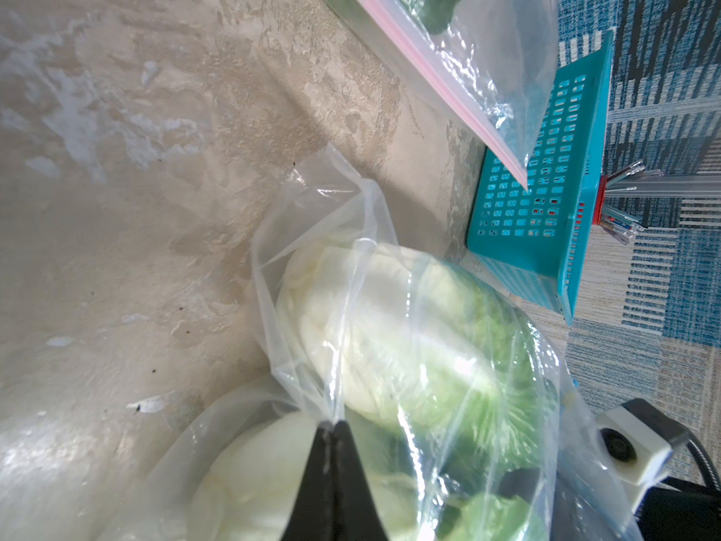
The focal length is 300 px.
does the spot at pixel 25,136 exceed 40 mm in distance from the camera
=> Yes.
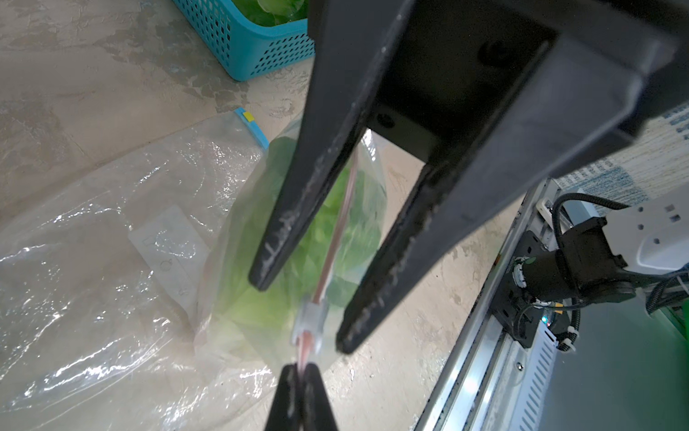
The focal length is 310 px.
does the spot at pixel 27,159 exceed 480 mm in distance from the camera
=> No.
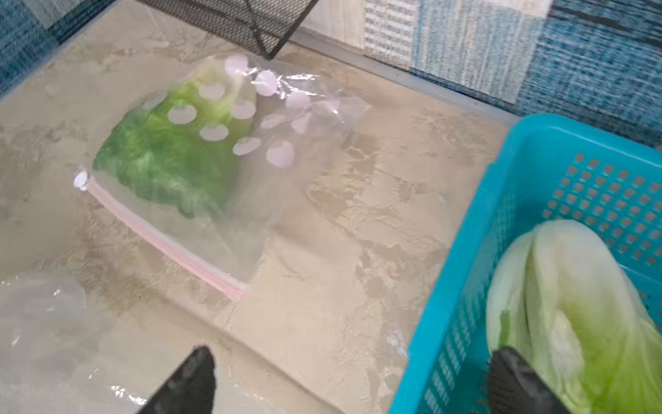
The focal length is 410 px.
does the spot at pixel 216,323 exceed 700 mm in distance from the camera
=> No.
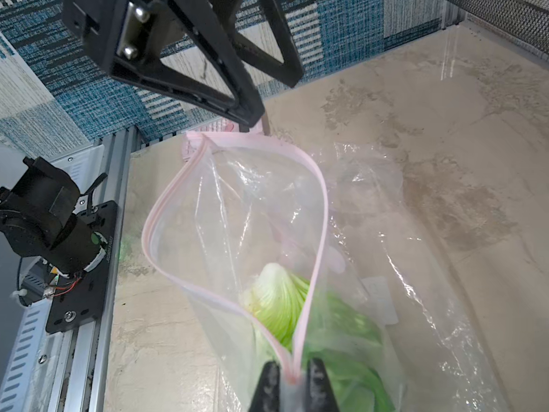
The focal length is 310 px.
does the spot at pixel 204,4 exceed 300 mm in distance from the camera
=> No.
